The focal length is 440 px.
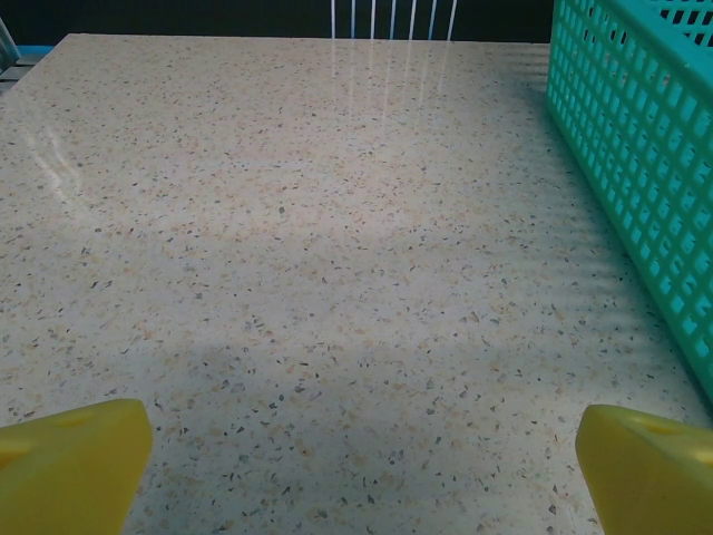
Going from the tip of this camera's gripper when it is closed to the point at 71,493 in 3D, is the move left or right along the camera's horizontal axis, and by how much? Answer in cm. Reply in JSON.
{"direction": "left", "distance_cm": 4.8}

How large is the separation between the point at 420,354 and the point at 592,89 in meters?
0.18

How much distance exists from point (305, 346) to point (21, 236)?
16.8 centimetres

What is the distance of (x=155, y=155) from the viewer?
279 millimetres

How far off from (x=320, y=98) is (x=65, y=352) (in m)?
0.24

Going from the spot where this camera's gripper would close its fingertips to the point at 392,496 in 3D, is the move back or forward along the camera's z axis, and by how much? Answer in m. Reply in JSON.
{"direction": "forward", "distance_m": 0.058}

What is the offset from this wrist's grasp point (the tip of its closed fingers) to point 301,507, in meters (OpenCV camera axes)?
(-0.020, 0.048, 0.054)

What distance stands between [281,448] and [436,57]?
35.4 cm

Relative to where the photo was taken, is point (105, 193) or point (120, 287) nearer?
point (120, 287)

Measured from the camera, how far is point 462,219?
0.25m

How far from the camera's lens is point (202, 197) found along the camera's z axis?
25.2cm

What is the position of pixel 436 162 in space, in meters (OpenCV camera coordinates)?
(0.052, -0.068, 0.281)

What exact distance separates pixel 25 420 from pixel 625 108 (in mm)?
294

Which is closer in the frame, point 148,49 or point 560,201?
point 560,201

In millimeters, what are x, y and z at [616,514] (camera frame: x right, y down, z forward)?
(49, 47, 81)

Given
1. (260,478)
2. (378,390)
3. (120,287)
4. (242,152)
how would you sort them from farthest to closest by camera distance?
(242,152) > (120,287) > (378,390) > (260,478)

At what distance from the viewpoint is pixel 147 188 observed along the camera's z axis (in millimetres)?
256

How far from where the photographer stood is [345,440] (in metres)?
0.16

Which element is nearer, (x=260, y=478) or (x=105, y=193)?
(x=260, y=478)

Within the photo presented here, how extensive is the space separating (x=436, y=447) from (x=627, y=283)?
13.4cm

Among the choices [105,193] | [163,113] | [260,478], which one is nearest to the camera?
[260,478]

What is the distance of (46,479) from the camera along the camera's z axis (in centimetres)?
6.6

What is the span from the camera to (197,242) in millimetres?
229

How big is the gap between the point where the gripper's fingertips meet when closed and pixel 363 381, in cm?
8.7

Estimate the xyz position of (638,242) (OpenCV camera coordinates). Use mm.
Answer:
(135, -12, 206)

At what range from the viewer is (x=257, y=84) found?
34.5 cm

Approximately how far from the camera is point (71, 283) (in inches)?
8.20
